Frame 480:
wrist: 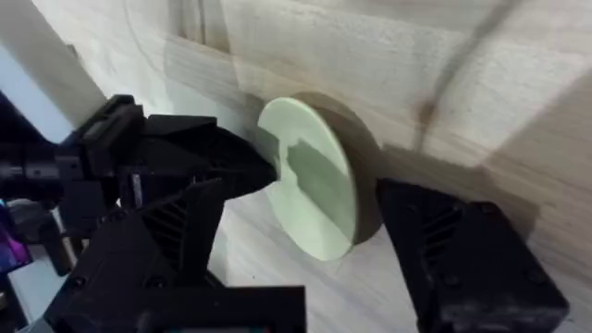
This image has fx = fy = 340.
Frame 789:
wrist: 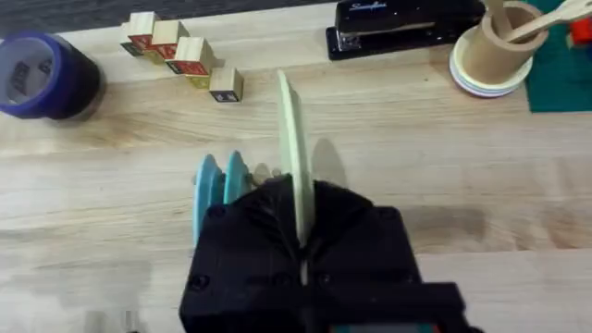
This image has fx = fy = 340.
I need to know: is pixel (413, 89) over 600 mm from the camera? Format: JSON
{"value": false}
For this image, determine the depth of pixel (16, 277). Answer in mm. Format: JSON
{"value_mm": 381}
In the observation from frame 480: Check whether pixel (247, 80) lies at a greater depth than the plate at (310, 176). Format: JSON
{"value": true}
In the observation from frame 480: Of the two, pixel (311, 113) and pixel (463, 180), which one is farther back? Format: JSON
{"value": "pixel (311, 113)"}
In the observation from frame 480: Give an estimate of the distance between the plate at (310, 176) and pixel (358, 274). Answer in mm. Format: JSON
{"value_mm": 83}
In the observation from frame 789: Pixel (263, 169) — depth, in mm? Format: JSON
{"value_mm": 384}
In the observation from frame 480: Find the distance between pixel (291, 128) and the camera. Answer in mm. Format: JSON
{"value_mm": 227}
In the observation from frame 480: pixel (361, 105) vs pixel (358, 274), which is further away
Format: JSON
{"value": "pixel (358, 274)"}
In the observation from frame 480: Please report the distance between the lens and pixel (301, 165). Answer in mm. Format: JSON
{"value_mm": 233}
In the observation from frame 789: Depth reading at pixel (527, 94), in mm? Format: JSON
{"value_mm": 372}
